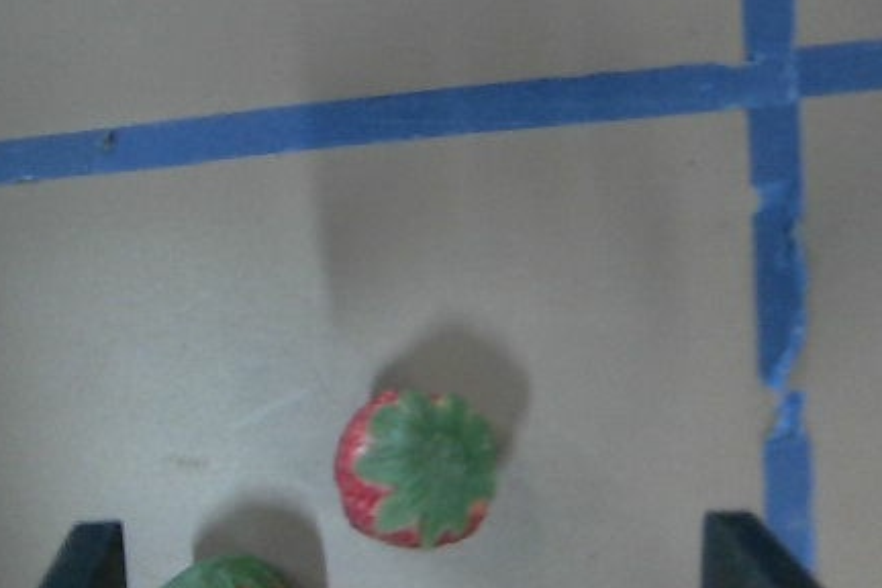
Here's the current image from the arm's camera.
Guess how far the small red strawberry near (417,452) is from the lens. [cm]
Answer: 18 centimeters.
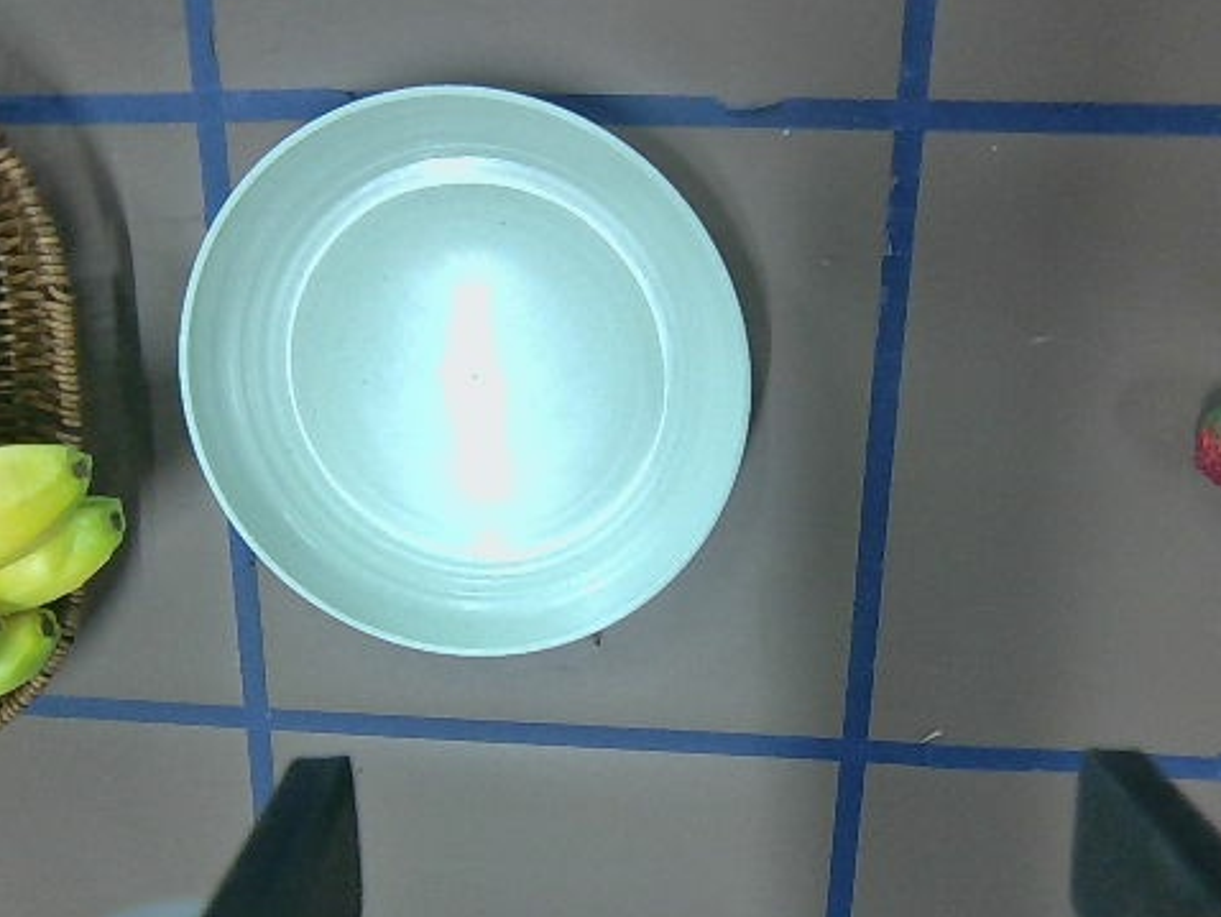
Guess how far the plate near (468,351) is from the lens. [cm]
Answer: 42 centimeters.
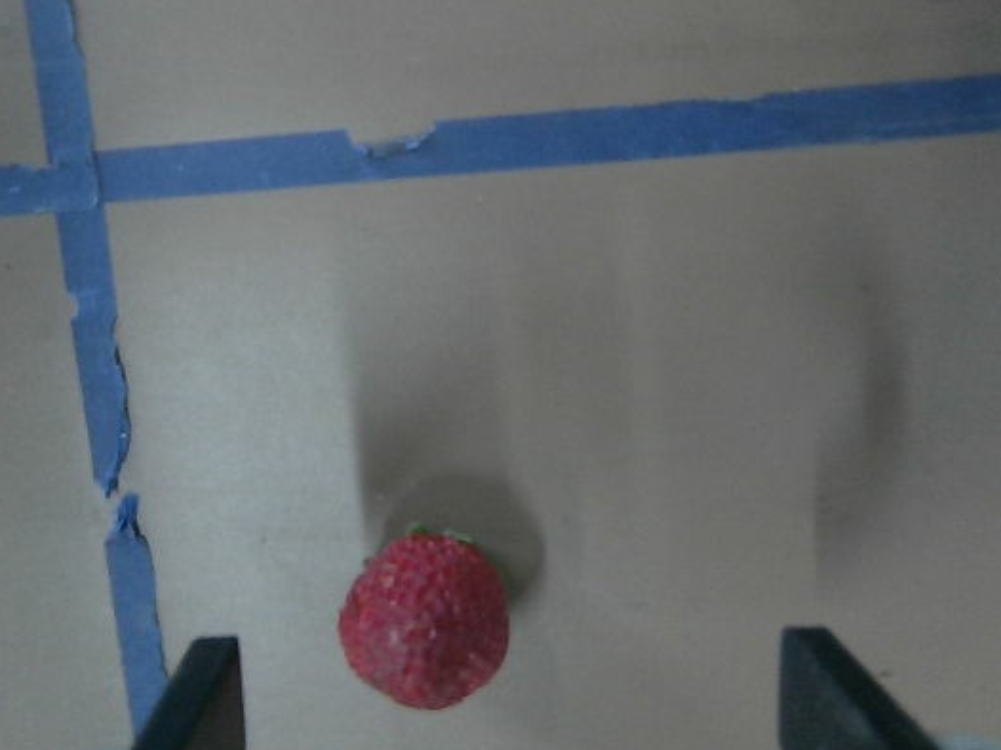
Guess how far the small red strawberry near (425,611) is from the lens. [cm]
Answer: 15 centimeters.
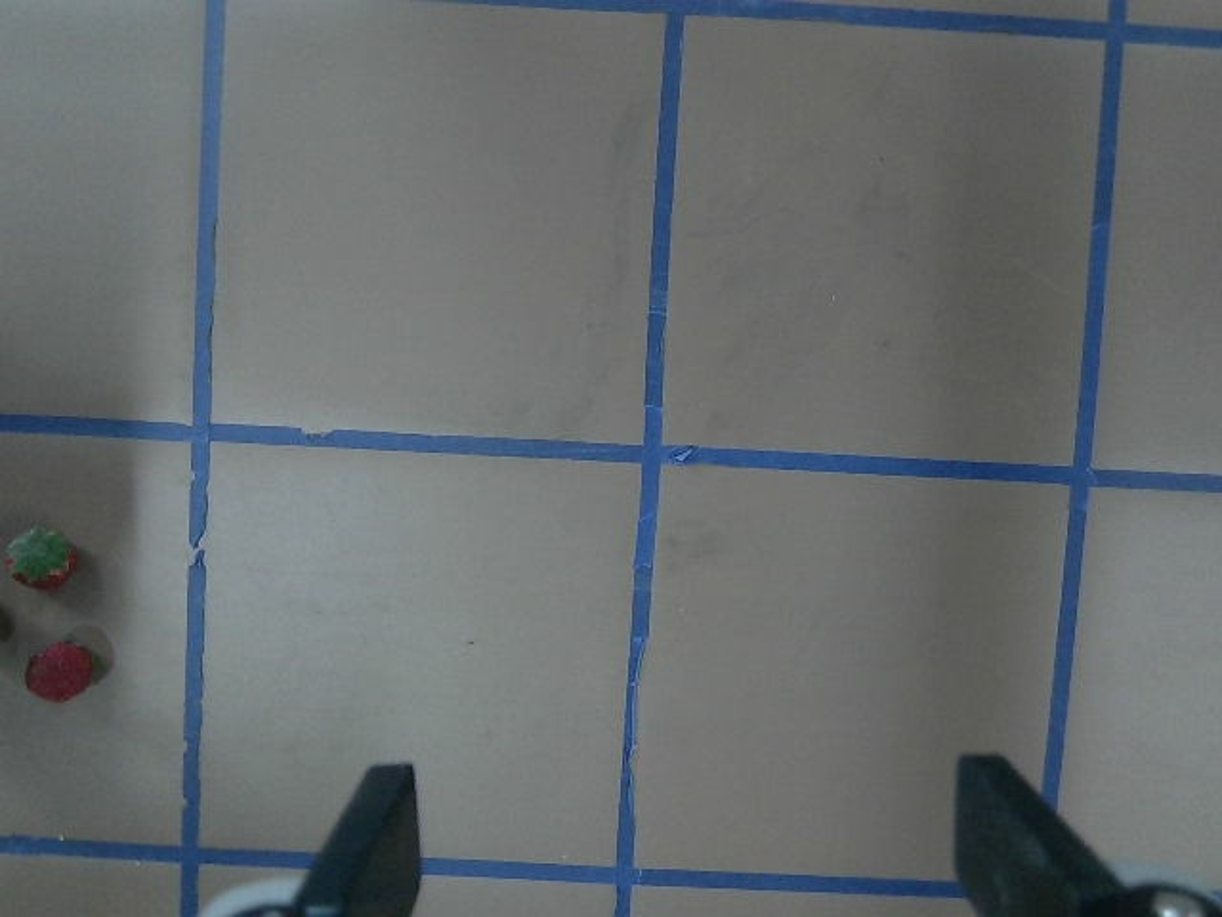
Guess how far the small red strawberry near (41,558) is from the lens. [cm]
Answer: 46 centimeters.
